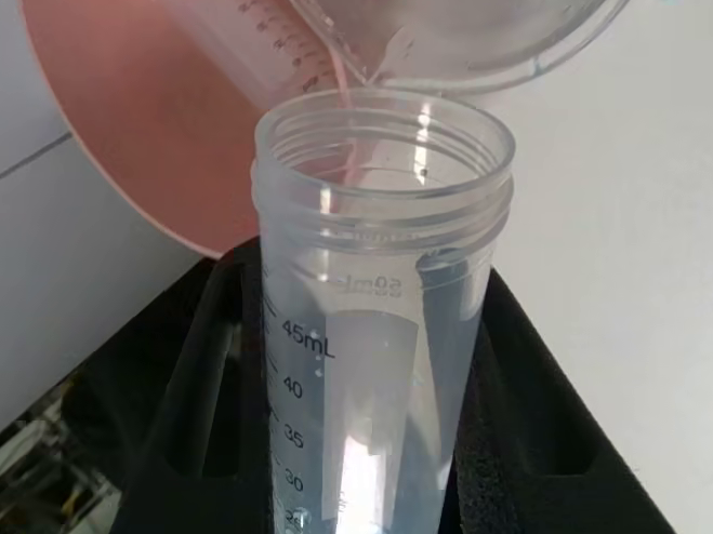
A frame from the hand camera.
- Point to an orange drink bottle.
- I don't see any orange drink bottle in this image.
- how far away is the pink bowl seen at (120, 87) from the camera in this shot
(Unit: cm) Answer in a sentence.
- The z-distance from the camera to the pink bowl seen at (120, 87) is 28.3 centimeters.
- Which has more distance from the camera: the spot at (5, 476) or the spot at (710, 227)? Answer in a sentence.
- Measured from the camera, the farther of the spot at (710, 227) and the spot at (5, 476) is the spot at (5, 476).
